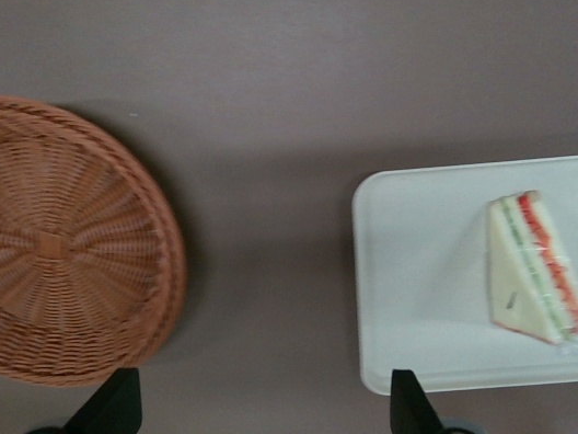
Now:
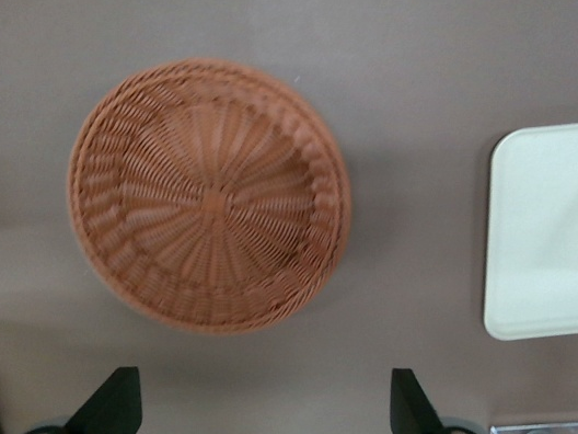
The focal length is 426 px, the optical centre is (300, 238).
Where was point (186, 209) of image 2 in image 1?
[25, 252]
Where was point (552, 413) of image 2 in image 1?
out of view
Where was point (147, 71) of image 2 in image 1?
out of view
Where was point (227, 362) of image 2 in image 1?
hidden
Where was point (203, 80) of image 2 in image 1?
[8, 119]
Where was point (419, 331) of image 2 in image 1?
[294, 382]
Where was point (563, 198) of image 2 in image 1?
[439, 246]
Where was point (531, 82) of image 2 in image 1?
[392, 120]
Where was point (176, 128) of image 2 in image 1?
[4, 167]
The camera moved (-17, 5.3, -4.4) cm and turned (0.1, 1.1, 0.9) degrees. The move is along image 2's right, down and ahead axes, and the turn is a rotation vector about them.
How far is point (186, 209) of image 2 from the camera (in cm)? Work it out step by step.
Match in image 1: (25, 252)
Lens distortion: small
With the camera's turn undone = (25, 252) rotated by (-0.1, -1.1, -0.9) degrees = (14, 257)
Parallax in x = 14 - 186 = -172 px
Pixels from centre = 14 - 300 = -286 px
Depth = (focal length × move right - pixels from centre × move ahead) / parallax = (426 × (-17) - (-286) × (-4.4)) / (-172) = (-7242 - 1258.4) / (-172) = -8500.4 / (-172) = 49.4 cm
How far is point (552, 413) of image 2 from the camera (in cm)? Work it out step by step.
Match in image 1: out of view, so can't triangulate
Estimated depth ≈ 60.1 cm
